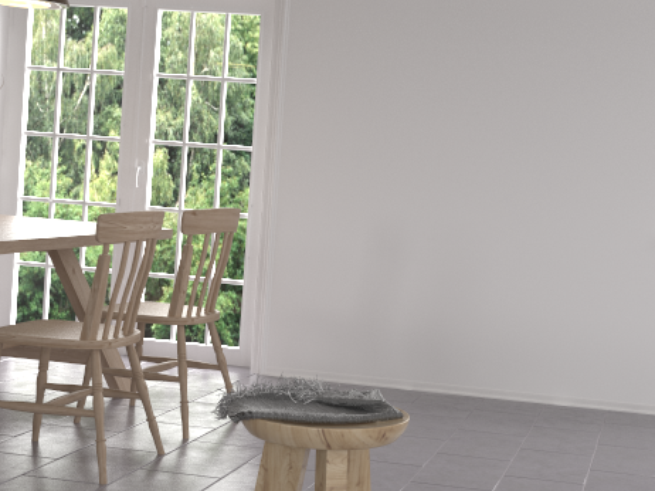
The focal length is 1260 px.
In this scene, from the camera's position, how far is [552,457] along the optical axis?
499 cm

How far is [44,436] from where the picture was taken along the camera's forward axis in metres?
4.91

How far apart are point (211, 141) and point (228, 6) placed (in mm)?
723

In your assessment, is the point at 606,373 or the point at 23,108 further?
the point at 23,108

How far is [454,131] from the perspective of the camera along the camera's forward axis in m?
6.27

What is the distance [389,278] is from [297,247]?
51 cm

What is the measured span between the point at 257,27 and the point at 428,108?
3.59 ft

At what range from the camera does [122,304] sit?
442cm

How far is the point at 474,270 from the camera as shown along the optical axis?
627cm

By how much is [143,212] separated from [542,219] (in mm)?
2467

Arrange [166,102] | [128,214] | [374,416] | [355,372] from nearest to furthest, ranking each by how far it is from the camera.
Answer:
[374,416], [128,214], [355,372], [166,102]

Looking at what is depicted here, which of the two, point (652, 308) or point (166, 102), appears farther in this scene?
point (166, 102)

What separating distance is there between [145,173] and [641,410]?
2920 millimetres

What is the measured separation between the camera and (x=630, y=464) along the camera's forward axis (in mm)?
4929

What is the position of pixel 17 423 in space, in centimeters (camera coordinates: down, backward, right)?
(70, -511, -121)

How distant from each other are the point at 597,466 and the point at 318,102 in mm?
2500

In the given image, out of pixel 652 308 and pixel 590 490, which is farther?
pixel 652 308

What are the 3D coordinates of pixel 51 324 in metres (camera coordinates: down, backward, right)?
(0.28, -4.69, -0.99)

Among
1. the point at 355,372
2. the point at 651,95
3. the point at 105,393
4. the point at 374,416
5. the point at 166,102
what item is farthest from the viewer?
the point at 166,102

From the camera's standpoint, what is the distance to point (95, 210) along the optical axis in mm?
7038

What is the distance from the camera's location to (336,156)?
6.44m

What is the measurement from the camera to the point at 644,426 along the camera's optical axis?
18.8 ft

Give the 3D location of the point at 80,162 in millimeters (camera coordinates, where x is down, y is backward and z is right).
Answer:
(-456, -7049, -1346)
